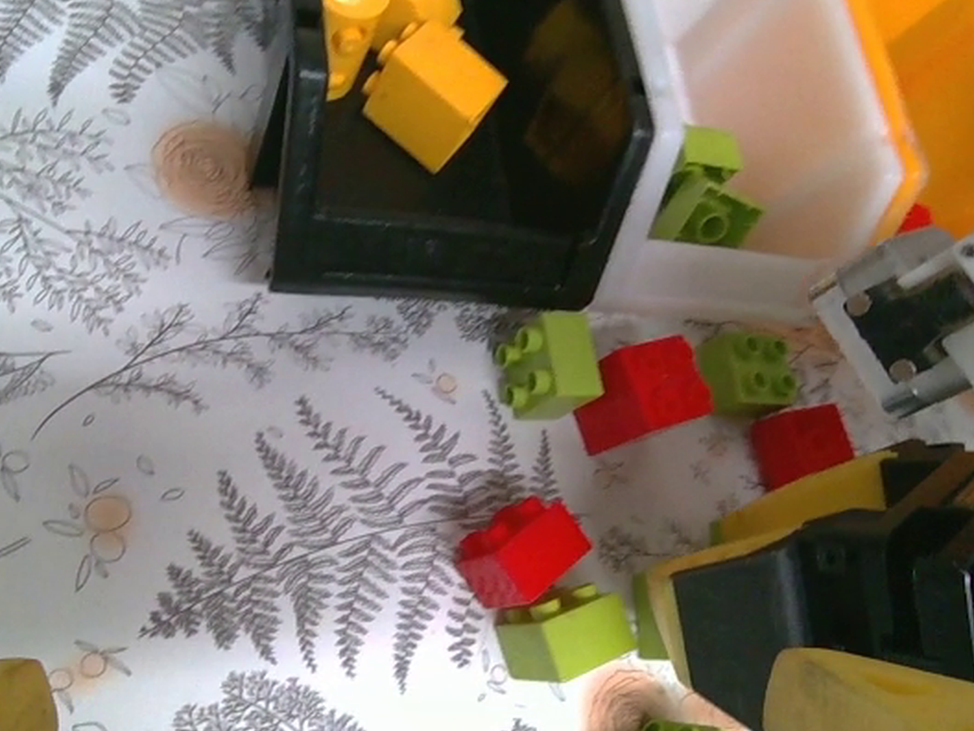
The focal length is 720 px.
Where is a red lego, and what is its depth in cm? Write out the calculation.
Position in the image: (510, 562)
Edge pixels: (473, 589), (570, 515)
Size in the image = √((570 − 473)² + (589 − 515)²) = 122 px
Actual size ≈ 4.1 cm
Depth = focal length × actual size ÷ size in the image = 720 × 4.1 ÷ 122 = 24.2 cm
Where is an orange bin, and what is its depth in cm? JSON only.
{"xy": [925, 17], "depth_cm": 36.5}
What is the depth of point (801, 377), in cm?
34.0
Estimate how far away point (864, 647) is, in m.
0.172
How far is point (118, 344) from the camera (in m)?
0.231
